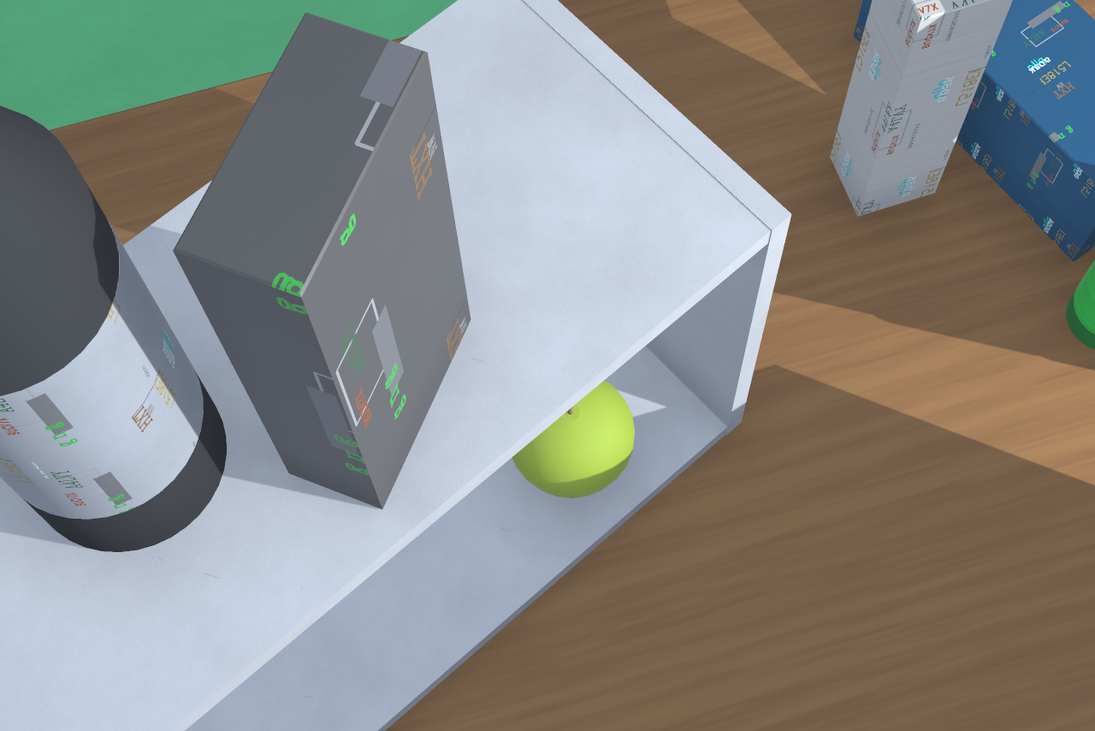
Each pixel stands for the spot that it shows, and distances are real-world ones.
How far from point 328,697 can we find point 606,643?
142mm

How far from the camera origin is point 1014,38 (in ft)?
2.799

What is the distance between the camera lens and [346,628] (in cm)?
79.4

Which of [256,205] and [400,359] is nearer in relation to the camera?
[256,205]

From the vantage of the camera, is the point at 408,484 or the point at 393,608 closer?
the point at 408,484

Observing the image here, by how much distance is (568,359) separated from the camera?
24.09 inches

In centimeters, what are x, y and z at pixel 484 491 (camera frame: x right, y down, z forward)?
(-3.3, 6.6, 82.1)

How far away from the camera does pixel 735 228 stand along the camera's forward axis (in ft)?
2.077

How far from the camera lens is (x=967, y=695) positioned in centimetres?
78.4

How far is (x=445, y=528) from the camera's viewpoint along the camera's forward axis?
0.814 m

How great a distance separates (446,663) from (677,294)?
0.858 ft

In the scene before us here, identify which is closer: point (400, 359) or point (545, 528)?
point (400, 359)

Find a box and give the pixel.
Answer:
[335, 257]

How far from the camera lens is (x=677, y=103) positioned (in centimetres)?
92.6

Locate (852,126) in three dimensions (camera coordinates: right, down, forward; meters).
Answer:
(0.166, -0.130, 0.855)

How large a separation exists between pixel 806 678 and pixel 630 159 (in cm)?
29.6

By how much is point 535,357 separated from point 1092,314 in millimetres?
368

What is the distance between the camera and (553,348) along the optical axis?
24.17 inches
